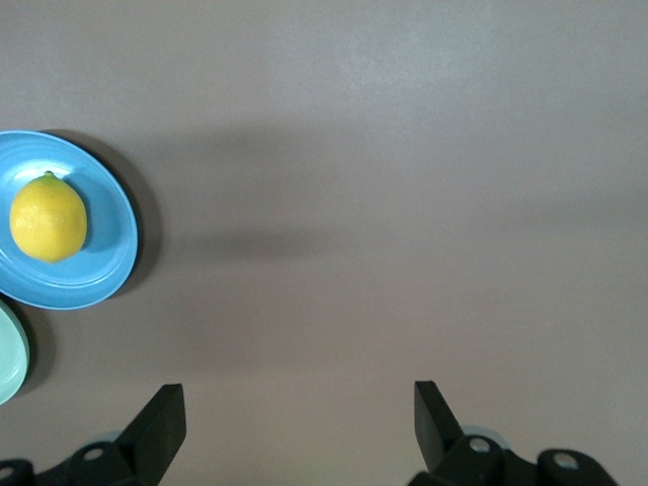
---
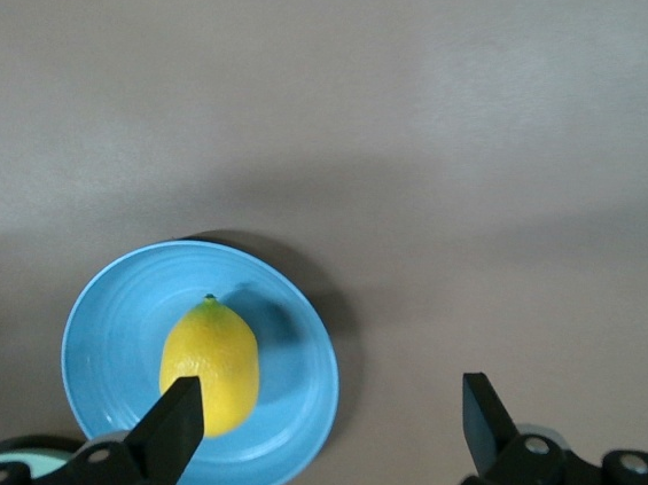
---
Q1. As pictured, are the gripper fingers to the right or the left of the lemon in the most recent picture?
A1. right

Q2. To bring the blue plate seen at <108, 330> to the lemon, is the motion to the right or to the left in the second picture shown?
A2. right

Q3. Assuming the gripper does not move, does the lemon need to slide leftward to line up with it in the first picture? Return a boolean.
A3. false

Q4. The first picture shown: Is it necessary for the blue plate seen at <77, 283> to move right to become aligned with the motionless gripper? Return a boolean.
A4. true

